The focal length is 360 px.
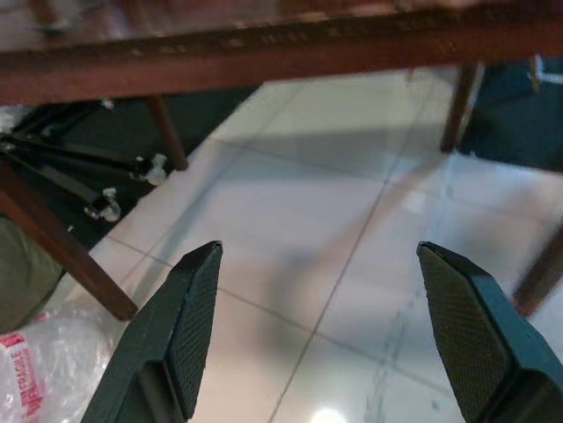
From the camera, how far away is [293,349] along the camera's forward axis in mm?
775

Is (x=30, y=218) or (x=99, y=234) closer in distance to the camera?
(x=30, y=218)

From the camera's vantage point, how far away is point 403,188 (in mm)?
1041

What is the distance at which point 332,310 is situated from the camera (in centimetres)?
82.4

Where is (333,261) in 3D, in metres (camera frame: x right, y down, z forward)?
(0.135, 0.138, 0.909)

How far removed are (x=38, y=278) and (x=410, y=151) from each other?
1124mm

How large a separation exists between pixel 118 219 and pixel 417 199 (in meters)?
0.906

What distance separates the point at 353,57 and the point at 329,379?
620mm

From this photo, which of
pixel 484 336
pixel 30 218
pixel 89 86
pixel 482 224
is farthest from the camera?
pixel 482 224

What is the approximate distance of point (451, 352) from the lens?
8.7 centimetres

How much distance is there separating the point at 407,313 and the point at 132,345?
32.13 inches

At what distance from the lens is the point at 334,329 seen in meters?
0.793

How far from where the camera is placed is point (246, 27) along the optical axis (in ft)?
1.107

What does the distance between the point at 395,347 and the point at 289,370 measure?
0.229 meters

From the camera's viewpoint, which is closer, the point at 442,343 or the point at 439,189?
the point at 442,343

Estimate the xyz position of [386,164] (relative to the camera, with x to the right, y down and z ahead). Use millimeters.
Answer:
(334, -137, 1120)

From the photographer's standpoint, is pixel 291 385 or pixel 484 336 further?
pixel 291 385

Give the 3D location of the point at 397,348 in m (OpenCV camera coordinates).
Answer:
(0.245, 0.297, 0.743)

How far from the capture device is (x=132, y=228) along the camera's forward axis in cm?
108.3

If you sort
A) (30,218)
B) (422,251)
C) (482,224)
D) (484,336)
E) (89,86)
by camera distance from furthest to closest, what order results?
(482,224) > (30,218) > (89,86) > (422,251) > (484,336)

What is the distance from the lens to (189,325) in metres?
0.079

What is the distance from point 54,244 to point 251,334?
446 mm

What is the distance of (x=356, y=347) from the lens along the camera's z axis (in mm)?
757
